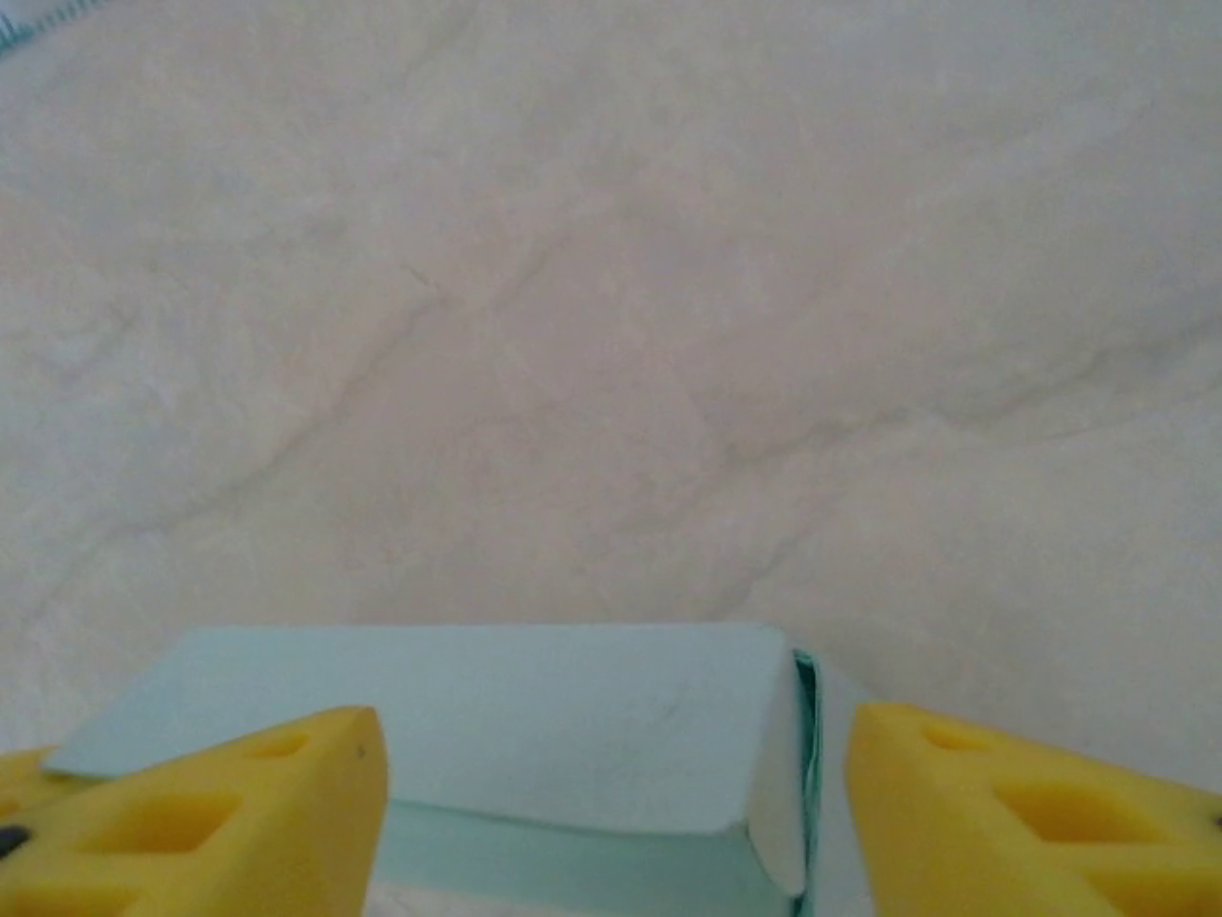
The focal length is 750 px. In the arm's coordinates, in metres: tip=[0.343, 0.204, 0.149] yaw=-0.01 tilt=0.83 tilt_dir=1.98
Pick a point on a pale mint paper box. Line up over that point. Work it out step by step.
Pale mint paper box: pixel (596, 768)
Spot straight below the gripper: (681, 731)
Offset right in the image ≈ -0.013 m
Offset up in the image ≈ -0.006 m
Image right, in the arm's axes = (cos(yaw), sin(yaw)) = (cos(-0.01), sin(-0.01)) = (1.000, -0.010)
Image up, in the arm's axes = (-sin(yaw), cos(yaw)) = (0.010, 1.000)
Move = offset right × image right + offset up × image up = -0.013 × (1.000, -0.010) + (-0.006) × (0.010, 1.000) = (-0.013, -0.006) m
New position = tip + move = (0.343, 0.204) + (-0.013, -0.006) = (0.330, 0.198) m
Distance to move = √((-0.013)² + (-0.006)²) = 0.014 m
Lined up before the move (within 0.02 m)? 0.014 < 0.02, so yes
